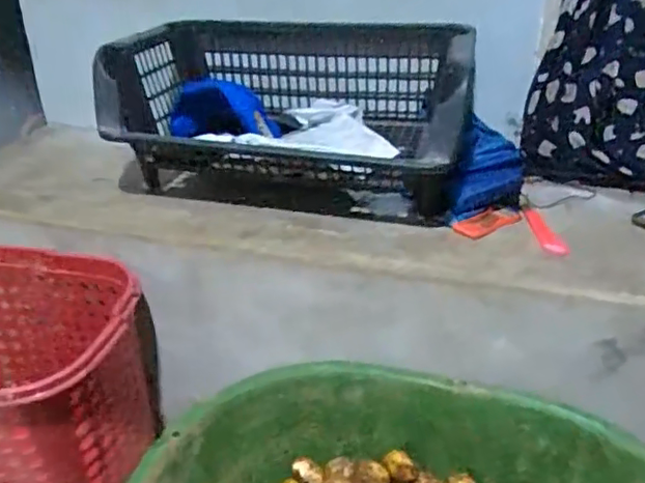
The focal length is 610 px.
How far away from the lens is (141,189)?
1.14 m

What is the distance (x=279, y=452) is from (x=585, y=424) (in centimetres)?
44.6

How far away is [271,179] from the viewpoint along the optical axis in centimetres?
99.4

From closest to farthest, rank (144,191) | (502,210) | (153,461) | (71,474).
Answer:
1. (153,461)
2. (71,474)
3. (502,210)
4. (144,191)

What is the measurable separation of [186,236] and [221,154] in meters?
0.14

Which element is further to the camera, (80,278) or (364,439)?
(80,278)

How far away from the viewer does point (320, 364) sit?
3.040ft

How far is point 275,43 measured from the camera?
1.21 m

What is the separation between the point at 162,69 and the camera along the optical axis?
3.721ft

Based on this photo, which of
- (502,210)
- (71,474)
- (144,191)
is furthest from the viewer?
(144,191)

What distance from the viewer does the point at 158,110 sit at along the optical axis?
110.4 cm

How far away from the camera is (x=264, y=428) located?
920mm

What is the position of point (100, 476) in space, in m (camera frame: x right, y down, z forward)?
(-0.335, 0.354, 0.913)

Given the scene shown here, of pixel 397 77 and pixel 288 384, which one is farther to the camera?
pixel 397 77

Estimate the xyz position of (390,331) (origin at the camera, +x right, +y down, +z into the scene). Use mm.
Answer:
(102, 134, 905)

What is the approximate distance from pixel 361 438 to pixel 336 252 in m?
0.29

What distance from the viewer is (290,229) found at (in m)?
0.98

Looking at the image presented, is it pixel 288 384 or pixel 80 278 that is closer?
pixel 288 384

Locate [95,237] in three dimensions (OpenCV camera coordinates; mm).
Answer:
(-377, -6, 1009)

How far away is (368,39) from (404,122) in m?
0.18

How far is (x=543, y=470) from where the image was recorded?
2.798ft

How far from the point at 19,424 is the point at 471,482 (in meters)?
0.65

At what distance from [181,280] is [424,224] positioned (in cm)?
40.9
